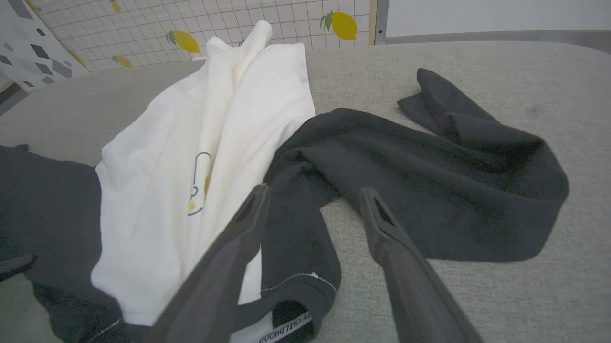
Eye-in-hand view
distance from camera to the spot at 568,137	188 millimetres
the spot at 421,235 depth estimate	155 millimetres
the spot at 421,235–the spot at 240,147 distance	160 millimetres
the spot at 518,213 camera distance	143 millimetres
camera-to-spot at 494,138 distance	168 millimetres
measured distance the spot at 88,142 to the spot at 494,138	418 millimetres
